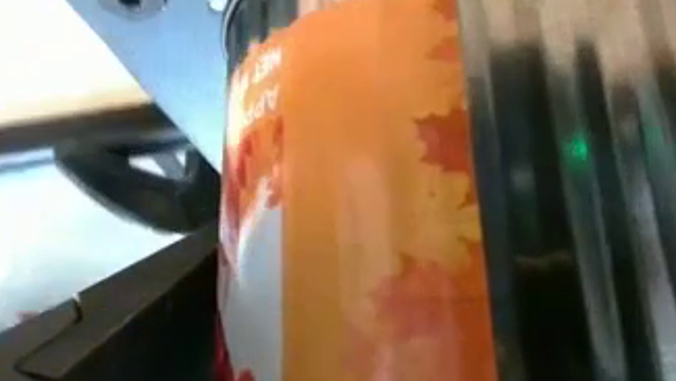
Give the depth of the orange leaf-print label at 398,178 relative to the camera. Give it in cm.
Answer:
6.2 cm
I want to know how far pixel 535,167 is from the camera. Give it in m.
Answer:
0.060 m
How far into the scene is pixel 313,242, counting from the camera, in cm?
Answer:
6.5 cm
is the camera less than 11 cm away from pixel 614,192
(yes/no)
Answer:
Yes
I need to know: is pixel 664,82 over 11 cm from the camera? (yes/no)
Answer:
No
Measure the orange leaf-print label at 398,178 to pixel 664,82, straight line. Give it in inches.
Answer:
1.1 in
